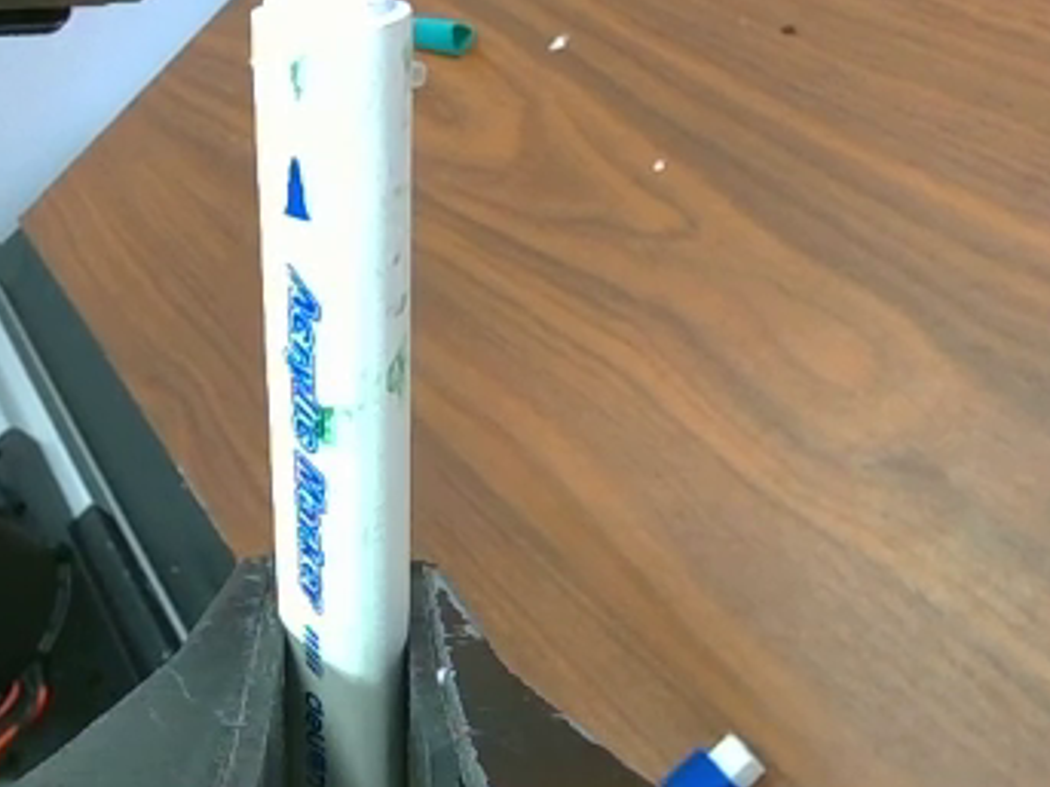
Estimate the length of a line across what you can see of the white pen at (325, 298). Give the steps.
Real size ~ 1.2 cm
Endpoints: (264, 298), (408, 298)
Size in pixels = 408 - 264 = 144 px
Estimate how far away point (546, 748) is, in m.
0.089
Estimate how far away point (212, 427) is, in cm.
46.1
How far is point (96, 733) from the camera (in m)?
0.093
